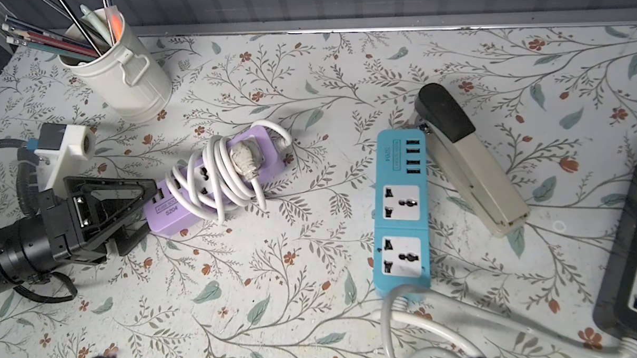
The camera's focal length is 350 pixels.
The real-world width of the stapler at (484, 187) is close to five centimetres.
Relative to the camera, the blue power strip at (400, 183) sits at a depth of thirty-five centimetres.
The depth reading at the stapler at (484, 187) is thirty-two centimetres.
